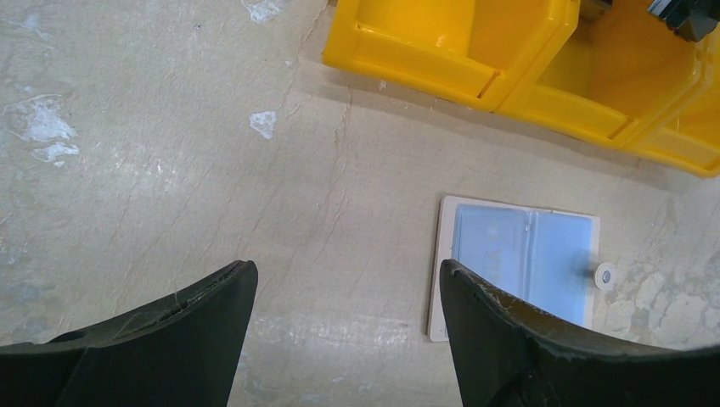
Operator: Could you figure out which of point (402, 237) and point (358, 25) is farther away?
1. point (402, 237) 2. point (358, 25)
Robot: 1.
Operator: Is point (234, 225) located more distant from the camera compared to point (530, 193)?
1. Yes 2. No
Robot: 2.
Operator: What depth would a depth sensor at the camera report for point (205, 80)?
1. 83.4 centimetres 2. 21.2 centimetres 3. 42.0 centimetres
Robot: 2.
